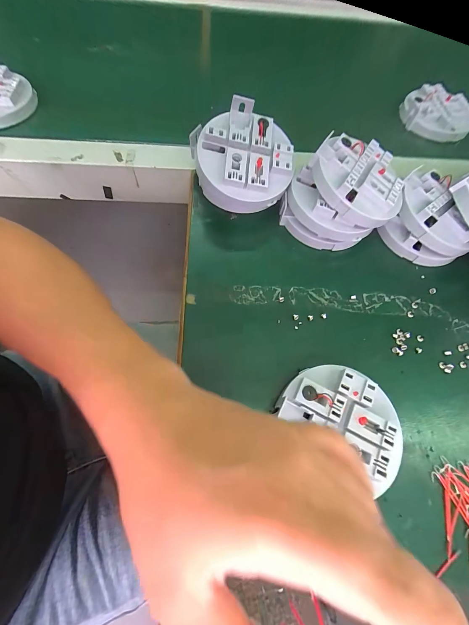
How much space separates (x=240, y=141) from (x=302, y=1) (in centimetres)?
87.2

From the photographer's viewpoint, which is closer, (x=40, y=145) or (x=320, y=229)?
(x=320, y=229)

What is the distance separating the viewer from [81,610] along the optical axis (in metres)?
0.281

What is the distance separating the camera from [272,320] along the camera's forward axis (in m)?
0.277

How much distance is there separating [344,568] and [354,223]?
0.897ft

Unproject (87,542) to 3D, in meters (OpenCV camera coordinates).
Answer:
(-0.155, 0.242, 0.291)

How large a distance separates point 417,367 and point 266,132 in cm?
28.2

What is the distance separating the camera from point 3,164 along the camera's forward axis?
33.7 cm

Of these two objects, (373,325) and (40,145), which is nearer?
(373,325)

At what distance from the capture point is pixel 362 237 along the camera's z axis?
298 millimetres

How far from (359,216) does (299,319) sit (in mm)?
118

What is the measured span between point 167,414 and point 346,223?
0.254 meters

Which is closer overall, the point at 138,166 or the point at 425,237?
the point at 425,237

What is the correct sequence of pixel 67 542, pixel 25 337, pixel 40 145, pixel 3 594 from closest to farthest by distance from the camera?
pixel 25 337 < pixel 3 594 < pixel 67 542 < pixel 40 145

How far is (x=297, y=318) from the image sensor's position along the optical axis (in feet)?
0.910

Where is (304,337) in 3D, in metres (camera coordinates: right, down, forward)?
(0.069, 0.025, 0.274)

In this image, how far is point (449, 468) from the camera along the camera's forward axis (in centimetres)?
23.5

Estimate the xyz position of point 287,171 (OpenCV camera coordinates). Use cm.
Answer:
(5.5, -14.7, 28.9)

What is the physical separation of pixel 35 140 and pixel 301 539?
0.472 metres

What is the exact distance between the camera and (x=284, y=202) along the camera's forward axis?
0.305 metres

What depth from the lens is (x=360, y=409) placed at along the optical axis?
0.749 ft

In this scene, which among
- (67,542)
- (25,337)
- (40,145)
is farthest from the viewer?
(40,145)

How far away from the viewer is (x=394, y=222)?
30.6cm
